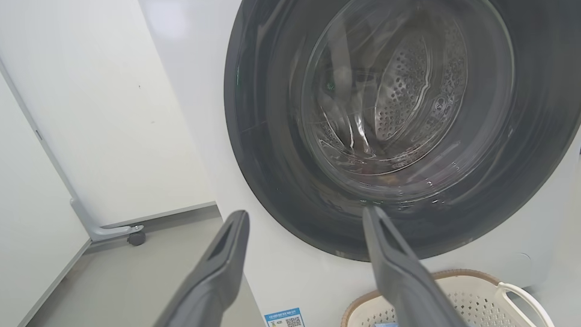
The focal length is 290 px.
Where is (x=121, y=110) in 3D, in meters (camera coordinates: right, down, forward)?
(-0.541, -0.170, 0.968)

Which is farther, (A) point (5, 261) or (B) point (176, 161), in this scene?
(B) point (176, 161)

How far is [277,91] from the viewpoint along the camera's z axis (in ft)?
1.251

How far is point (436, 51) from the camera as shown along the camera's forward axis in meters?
0.422

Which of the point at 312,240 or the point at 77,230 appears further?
the point at 77,230

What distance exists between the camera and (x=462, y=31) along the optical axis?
0.396 metres

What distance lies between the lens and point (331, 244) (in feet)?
1.482

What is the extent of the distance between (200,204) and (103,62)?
563mm

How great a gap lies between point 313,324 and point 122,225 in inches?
35.58

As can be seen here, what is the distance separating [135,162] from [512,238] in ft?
3.590

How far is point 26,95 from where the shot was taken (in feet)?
3.029

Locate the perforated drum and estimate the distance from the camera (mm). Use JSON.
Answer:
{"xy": [417, 81], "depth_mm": 448}

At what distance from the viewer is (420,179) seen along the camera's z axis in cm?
49.4

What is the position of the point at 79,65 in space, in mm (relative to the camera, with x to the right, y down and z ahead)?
(-634, -294, 906)

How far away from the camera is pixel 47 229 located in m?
0.908

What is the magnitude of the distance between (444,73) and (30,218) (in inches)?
44.07

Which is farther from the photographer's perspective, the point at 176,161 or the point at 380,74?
the point at 176,161

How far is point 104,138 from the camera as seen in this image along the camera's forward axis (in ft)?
3.275
